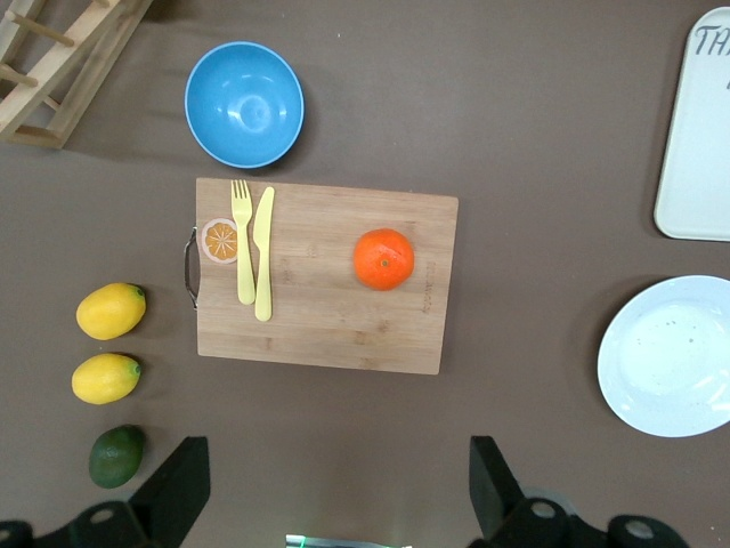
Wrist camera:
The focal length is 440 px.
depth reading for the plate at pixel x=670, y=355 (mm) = 600
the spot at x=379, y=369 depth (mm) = 604
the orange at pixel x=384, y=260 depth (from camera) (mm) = 512
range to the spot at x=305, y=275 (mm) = 577
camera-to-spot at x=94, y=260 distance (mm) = 588
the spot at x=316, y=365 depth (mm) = 610
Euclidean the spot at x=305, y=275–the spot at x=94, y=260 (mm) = 286
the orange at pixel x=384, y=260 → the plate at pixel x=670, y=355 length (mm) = 423
